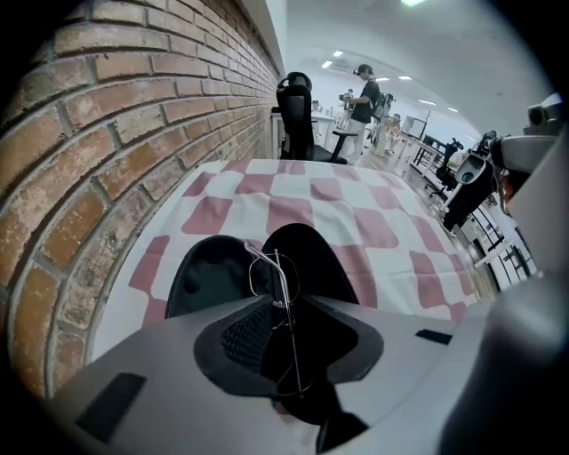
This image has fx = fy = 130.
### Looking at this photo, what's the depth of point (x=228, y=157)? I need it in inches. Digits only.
19.5

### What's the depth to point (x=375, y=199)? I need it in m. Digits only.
0.232

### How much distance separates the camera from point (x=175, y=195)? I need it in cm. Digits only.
22.3

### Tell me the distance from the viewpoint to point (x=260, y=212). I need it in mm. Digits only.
195

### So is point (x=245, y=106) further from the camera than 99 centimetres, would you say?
no

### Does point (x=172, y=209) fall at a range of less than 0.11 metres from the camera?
no

